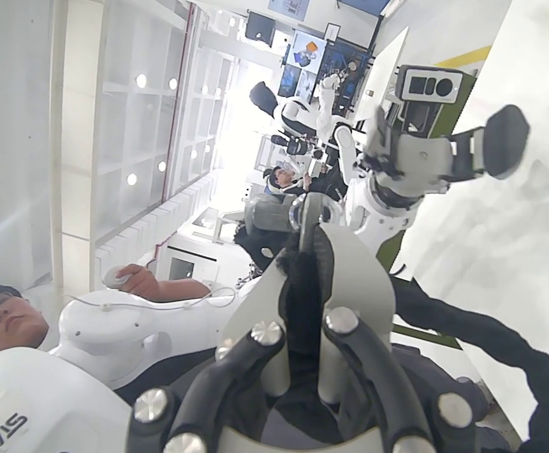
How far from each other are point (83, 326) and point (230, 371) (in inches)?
16.14

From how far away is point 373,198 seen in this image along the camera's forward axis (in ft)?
1.239

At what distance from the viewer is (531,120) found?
1.187ft

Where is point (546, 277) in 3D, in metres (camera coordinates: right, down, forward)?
(0.289, 0.053, 0.289)

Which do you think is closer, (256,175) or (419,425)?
(419,425)

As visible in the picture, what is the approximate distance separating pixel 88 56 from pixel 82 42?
16.9 centimetres

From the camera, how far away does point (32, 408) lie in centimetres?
26.5

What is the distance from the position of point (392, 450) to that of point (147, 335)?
43.7 centimetres

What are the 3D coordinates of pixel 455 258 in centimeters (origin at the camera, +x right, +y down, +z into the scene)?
(28.9, 5.0, 46.0)

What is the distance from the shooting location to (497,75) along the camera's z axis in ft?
1.579

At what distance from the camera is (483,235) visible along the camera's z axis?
0.412 m

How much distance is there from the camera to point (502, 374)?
0.997 ft

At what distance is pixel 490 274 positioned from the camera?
374 millimetres

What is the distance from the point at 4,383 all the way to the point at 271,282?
0.325 meters

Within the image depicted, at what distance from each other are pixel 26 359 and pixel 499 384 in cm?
51.7

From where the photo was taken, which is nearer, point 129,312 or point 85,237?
point 129,312

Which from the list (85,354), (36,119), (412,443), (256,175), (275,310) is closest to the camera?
(412,443)

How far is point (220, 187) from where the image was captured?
7931 millimetres

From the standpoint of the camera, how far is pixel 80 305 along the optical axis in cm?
43.1

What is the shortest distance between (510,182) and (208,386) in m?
0.467

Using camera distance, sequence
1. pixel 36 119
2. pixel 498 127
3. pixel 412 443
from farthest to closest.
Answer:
pixel 36 119 > pixel 498 127 > pixel 412 443

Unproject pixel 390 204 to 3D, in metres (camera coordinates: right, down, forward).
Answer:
(0.141, -0.027, 0.366)

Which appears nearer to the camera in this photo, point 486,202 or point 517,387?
point 517,387
